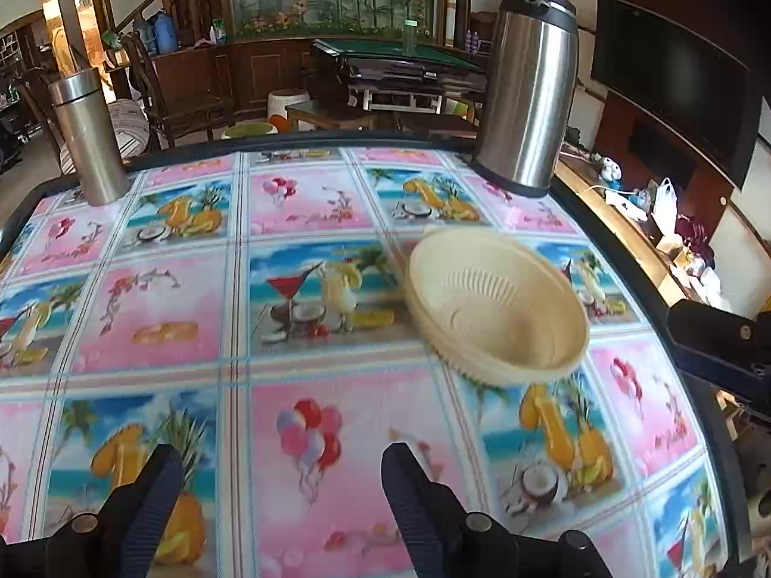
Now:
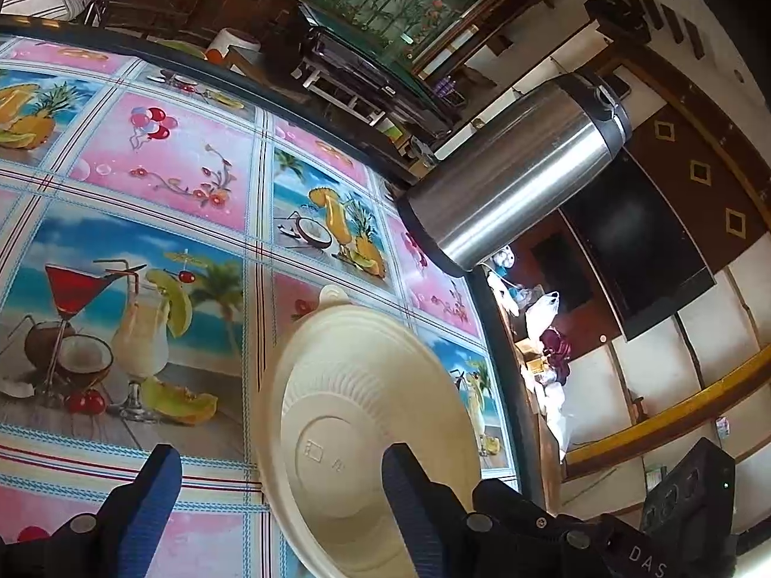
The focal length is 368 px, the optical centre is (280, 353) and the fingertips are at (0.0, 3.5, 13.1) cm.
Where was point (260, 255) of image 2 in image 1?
[388, 234]
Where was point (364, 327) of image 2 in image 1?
[455, 241]
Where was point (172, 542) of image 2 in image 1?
[388, 391]
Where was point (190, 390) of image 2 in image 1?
[376, 312]
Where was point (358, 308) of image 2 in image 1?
[445, 231]
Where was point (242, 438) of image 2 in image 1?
[415, 327]
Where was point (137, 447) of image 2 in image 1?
[356, 344]
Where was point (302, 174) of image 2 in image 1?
[393, 177]
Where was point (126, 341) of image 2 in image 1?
[329, 298]
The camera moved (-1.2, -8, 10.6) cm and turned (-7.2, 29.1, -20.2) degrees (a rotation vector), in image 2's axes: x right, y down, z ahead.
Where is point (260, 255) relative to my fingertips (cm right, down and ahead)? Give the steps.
Match in image 1: (388, 234)
Lens distortion: small
Corrected for the turn = (388, 234) rotated by (7.2, -29.1, 20.2) degrees = (244, 200)
Disparity in y = 200 - 255 = -55 px
Pixels from centre = 200 - 353 = -153 px
Depth = (focal length * move down - pixels from centre * move ahead) / disparity = (368 * (-8) - (-153) * 10.6) / (-55) = (-2944 - (-1621.8)) / (-55) = -1322.2 / (-55) = 24.0 cm
Right of the camera = (x - centre x) * depth / focal length = (260 - 280) * 24.0 / 368 = -1.3 cm
Down from the camera = (y - centre y) * depth / focal length = (255 - 353) * 24.0 / 368 = -6.4 cm
Offset = (right, down, depth) - fingertips = (-1.3, -6.4, 24.0) - (0.0, 3.5, 13.1) = (-1.3, -9.9, 10.9) cm
Between the fingers? no
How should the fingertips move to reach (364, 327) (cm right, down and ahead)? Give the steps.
Match in image 1: (455, 241)
Lens distortion: large, but it has little effect on this depth
Corrected for the turn = (455, 241) rotated by (7.2, -29.1, 20.2) degrees = (295, 237)
Disparity in y = 237 - 327 = -90 px
Pixels from centre = 237 - 353 = -116 px
Depth = (focal length * move down - pixels from centre * move ahead) / disparity = (368 * (-8) - (-116) * 10.6) / (-90) = (-2944 - (-1229.6)) / (-90) = -1714.4 / (-90) = 19.0 cm
Right of the camera ~ 4.5 cm
Down from the camera ~ -1.4 cm
Offset = (right, down, depth) - fingertips = (4.5, -1.4, 19.0) - (0.0, 3.5, 13.1) = (4.5, -4.9, 5.9) cm
Between the fingers? no
